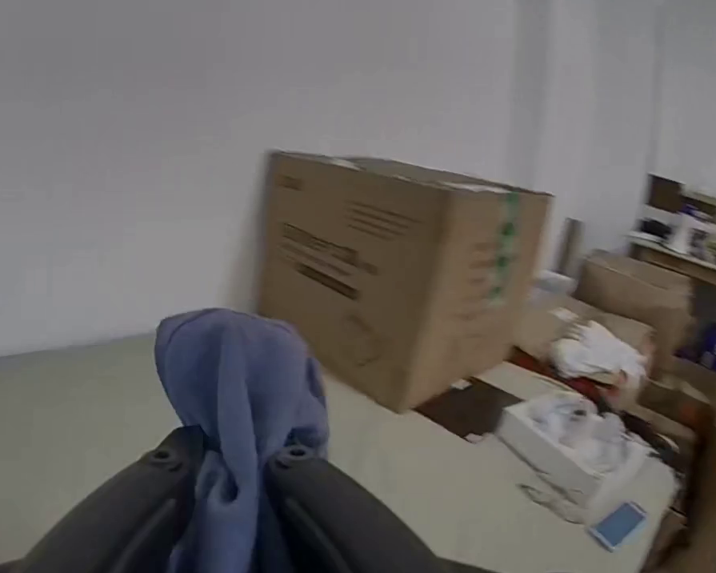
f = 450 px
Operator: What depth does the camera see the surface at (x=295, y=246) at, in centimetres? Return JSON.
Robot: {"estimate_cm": 116.4}
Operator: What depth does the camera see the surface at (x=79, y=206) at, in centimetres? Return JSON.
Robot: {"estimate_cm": 88.2}
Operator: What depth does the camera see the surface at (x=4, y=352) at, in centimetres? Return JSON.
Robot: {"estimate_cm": 83.9}
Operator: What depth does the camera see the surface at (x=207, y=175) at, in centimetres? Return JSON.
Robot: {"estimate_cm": 110.8}
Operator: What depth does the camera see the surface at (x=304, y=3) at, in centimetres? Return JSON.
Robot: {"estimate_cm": 113.6}
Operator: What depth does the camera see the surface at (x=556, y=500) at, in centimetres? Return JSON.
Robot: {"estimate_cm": 77.1}
